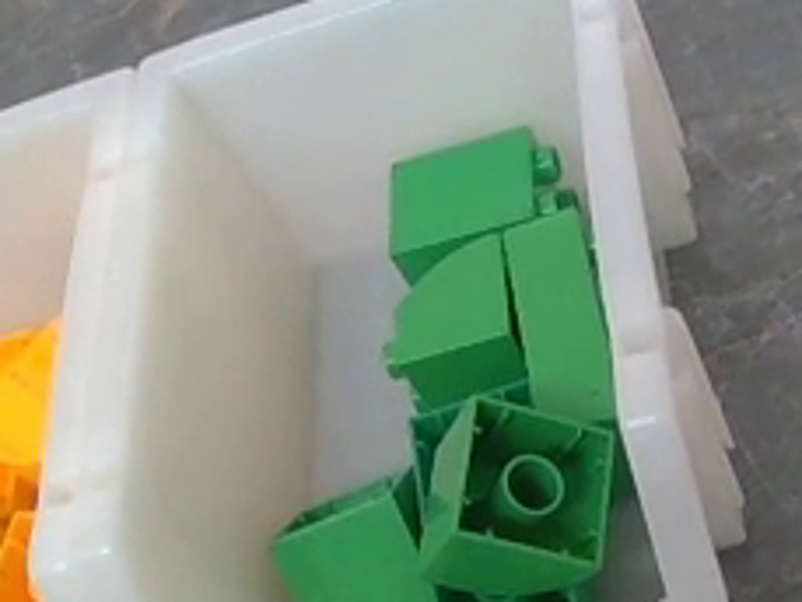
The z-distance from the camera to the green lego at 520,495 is 28.7 cm.
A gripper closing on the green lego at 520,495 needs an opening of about 3.8 cm.
